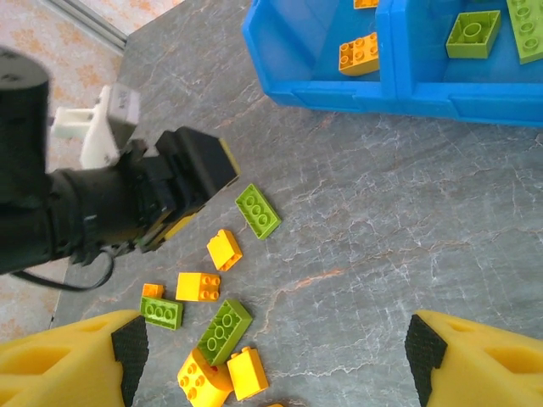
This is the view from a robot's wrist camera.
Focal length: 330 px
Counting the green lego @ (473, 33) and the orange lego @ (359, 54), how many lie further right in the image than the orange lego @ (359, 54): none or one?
one
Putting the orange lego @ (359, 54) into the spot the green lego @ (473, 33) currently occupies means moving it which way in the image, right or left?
right
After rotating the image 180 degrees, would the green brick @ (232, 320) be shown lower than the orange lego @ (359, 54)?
no
